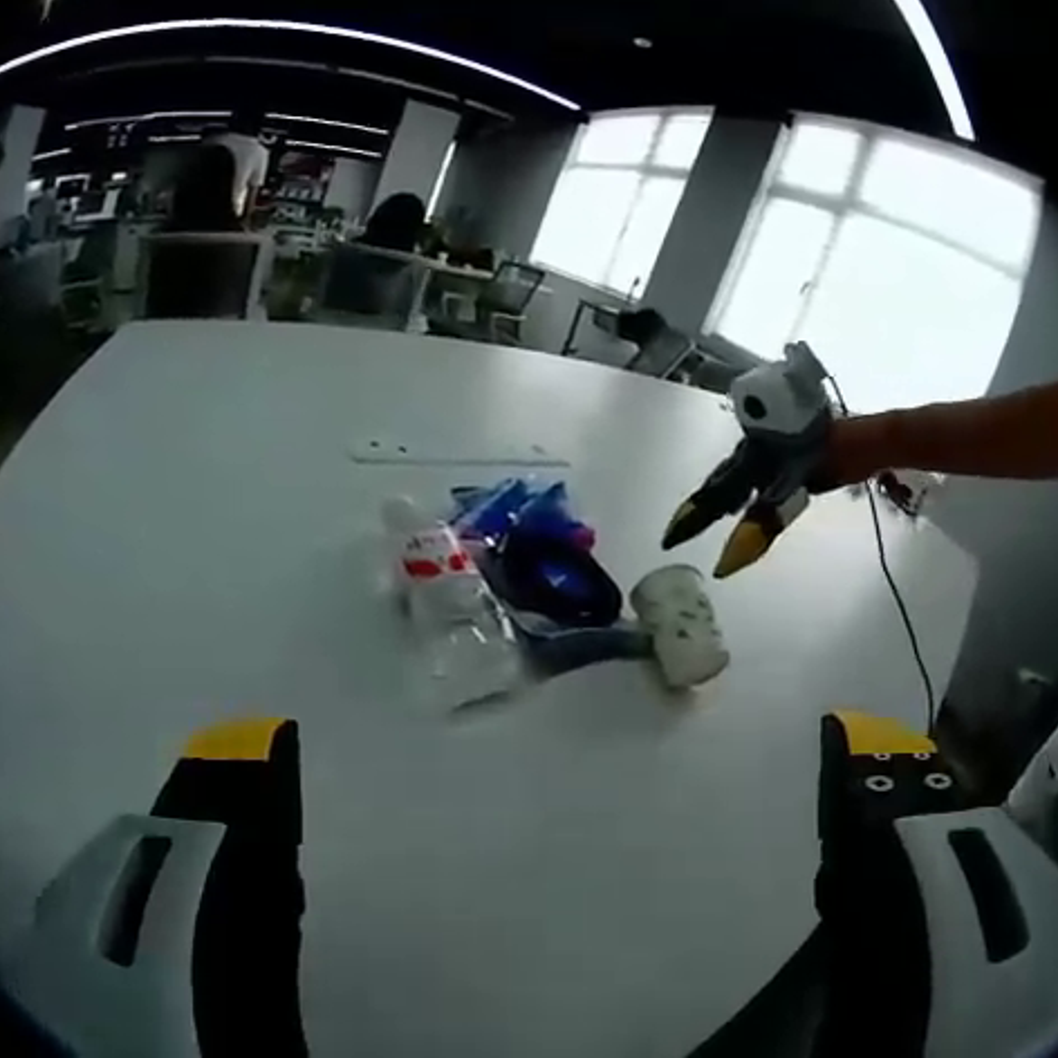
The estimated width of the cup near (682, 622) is 6 cm.
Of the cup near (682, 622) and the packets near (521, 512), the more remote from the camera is the packets.
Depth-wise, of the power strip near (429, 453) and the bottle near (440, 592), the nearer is the bottle.
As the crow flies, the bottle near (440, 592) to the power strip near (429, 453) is 29 cm.
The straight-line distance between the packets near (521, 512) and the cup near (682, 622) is 17 cm.
